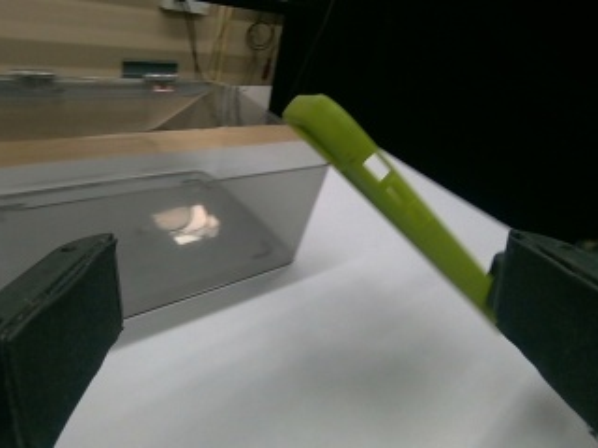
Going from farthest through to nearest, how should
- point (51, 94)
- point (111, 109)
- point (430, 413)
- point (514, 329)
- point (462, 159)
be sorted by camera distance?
1. point (462, 159)
2. point (111, 109)
3. point (51, 94)
4. point (430, 413)
5. point (514, 329)

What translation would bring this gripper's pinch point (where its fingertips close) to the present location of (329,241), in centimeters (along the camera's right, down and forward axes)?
(2.8, 1.0, 28.1)

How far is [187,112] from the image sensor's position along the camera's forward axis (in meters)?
0.39

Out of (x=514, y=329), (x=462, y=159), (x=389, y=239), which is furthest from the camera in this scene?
(x=462, y=159)

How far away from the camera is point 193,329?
0.864 ft

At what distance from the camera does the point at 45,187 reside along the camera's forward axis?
335 millimetres

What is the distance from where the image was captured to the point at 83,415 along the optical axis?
19.8 centimetres

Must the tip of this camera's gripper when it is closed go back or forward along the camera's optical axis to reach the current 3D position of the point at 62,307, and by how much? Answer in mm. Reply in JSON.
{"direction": "back", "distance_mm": 48}

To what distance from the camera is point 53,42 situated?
1178 millimetres

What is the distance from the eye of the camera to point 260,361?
0.26 meters

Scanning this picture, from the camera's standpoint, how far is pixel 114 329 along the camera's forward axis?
87 millimetres

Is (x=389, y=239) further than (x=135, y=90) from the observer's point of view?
Yes

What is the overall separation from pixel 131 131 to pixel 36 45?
1113 mm

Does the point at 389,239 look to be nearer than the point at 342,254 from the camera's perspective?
No

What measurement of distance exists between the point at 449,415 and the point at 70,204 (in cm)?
25.7

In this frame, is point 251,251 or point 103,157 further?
point 103,157

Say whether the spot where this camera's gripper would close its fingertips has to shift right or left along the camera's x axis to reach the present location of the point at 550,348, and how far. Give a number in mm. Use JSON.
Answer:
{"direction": "right", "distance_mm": 49}

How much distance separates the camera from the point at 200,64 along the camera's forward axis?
1537mm

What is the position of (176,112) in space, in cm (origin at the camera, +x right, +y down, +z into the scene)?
(-11.8, -10.7, 38.1)

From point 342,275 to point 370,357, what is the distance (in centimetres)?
8.5

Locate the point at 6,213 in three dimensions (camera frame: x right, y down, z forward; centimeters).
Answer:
(-12.7, -0.4, 16.6)

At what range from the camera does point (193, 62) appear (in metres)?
1.51

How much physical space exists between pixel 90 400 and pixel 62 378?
0.17 m

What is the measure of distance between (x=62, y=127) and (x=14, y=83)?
49 mm

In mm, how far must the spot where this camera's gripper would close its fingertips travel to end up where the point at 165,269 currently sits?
160

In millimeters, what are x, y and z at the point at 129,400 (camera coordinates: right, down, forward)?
(-92, 96, 212)

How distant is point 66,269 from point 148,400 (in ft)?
0.57
